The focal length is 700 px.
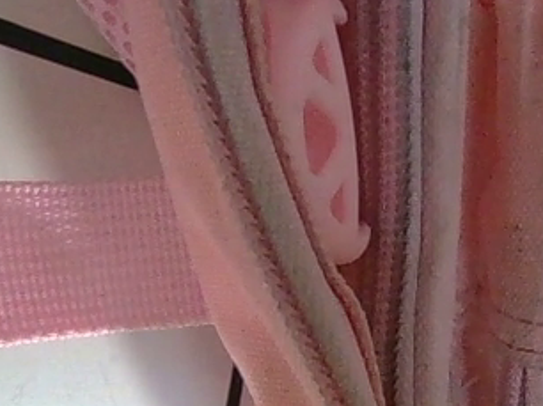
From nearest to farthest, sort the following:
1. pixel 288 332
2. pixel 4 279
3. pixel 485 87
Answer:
pixel 288 332 → pixel 4 279 → pixel 485 87

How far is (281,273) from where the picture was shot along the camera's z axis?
0.077m

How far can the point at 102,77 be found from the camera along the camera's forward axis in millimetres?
131

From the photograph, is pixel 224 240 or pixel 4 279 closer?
pixel 224 240

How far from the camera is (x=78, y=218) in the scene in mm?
121

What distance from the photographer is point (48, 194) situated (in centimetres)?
11.8

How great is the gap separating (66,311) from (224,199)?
0.181 feet

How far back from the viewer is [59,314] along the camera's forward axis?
0.393 feet

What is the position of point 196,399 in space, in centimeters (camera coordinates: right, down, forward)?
(-1.6, 4.2, 15.0)

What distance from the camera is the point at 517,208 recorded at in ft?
0.458

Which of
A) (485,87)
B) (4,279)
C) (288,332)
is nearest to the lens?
(288,332)

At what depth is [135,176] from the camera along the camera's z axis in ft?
0.447

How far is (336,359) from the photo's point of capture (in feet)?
0.255

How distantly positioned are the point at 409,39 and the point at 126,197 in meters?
0.055

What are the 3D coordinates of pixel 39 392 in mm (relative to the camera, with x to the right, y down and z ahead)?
(-41, 34, 127)

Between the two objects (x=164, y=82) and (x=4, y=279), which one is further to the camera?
(x=4, y=279)

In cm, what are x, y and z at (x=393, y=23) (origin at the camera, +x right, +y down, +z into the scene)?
(1.8, -2.6, 10.3)

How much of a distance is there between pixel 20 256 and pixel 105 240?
0.046 ft

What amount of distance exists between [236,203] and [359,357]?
2.3 cm

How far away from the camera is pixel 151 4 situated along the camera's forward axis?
7.6 centimetres

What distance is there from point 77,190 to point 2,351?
3.0cm

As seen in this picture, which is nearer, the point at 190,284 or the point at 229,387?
the point at 190,284

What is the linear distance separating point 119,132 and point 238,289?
58mm
